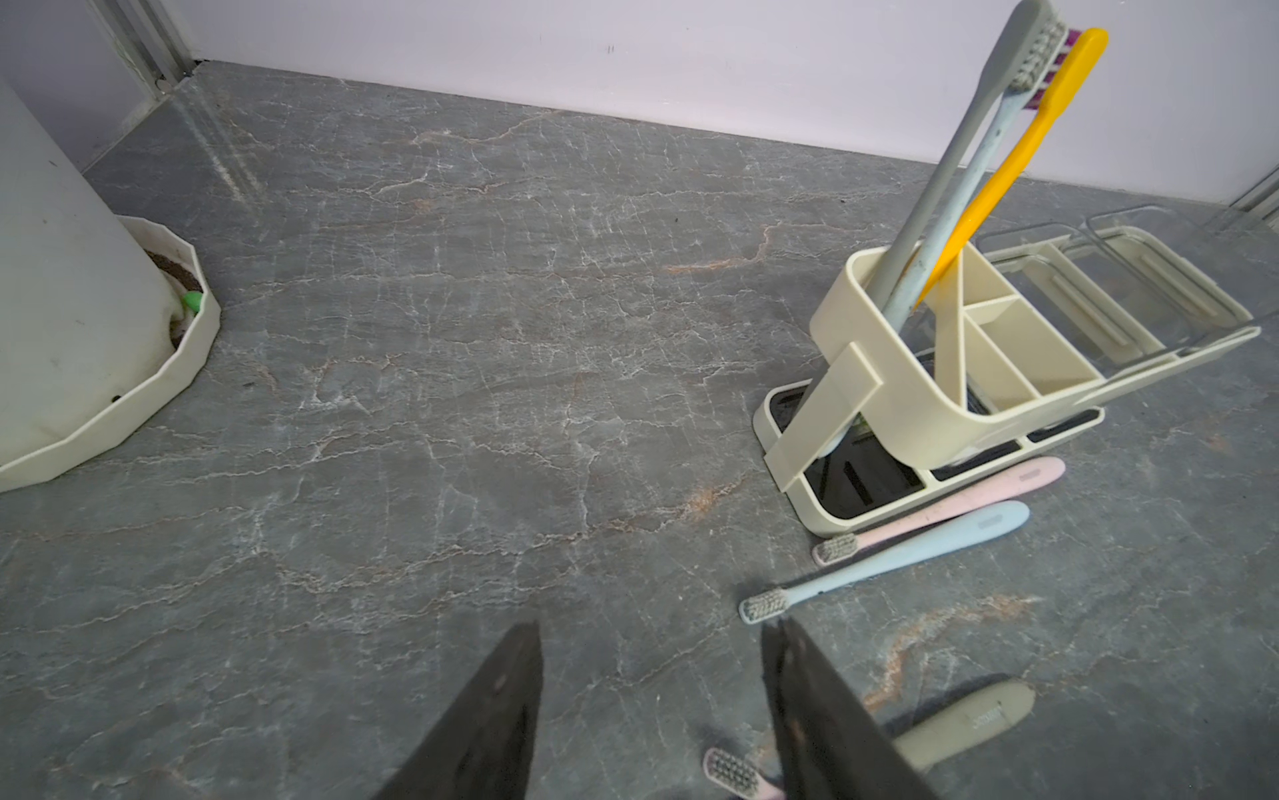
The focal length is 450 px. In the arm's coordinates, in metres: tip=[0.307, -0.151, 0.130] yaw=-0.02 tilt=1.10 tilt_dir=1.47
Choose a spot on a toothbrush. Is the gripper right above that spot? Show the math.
Toothbrush: at (1032, 473)
Going straight down, the gripper lands at: (601, 694)
Gap right in the picture: about 0.252 m
Gap up in the picture: about 0.107 m
Picture right, in the arm's axes = (cos(yaw), sin(yaw)) = (cos(-0.02), sin(-0.02)) = (1.000, -0.020)
Picture up, in the arm's axes = (-sin(yaw), cos(yaw)) = (0.020, 1.000)
Move = gap right * picture right + gap up * picture up = 0.252 * (1.000, -0.020) + 0.107 * (0.020, 1.000) = (0.254, 0.102) m
Target = tip + move = (0.307, -0.151) + (0.254, 0.102) = (0.561, -0.049) m
Length of the move = sqrt(0.254^2 + 0.102^2) = 0.274 m
Lined up (within 0.02 m)? 0.274 >= 0.02, so no
